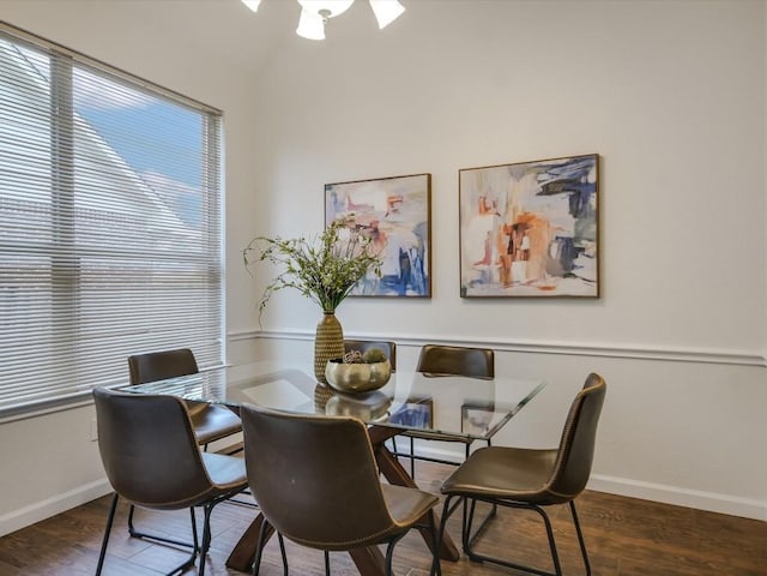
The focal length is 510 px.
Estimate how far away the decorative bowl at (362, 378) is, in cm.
221.7
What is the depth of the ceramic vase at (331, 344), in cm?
247.7
